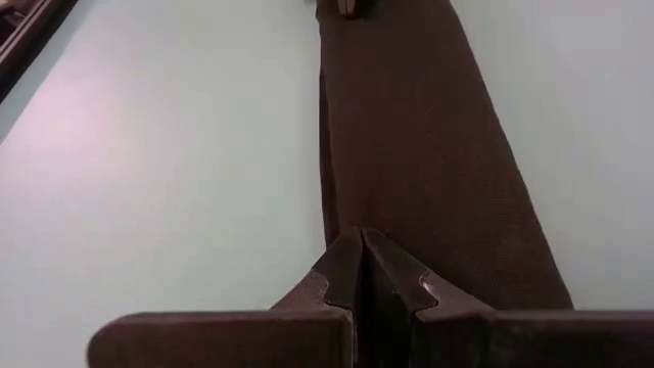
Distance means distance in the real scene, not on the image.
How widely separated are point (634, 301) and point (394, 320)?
0.301 feet

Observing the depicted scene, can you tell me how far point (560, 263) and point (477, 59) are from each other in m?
0.11

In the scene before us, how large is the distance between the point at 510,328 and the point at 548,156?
5.08 inches

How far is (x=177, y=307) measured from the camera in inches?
6.14

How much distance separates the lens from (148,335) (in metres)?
0.04

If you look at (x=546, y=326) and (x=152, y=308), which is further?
(x=152, y=308)

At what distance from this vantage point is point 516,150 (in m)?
0.14

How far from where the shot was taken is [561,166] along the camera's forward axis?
0.13 m

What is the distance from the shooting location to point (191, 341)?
36 mm

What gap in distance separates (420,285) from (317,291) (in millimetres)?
21

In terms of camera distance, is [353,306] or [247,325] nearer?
[247,325]

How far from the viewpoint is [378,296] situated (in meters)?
0.08

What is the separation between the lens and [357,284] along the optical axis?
0.229 ft

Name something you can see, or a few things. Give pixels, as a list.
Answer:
- towel [429,153]

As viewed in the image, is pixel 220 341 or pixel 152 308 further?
pixel 152 308

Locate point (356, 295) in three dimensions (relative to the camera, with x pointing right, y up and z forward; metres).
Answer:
(0.005, -0.022, 0.067)

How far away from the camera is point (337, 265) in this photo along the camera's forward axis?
0.08 m

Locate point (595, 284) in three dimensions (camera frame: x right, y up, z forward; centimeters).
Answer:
(9.0, -3.3, 11.0)
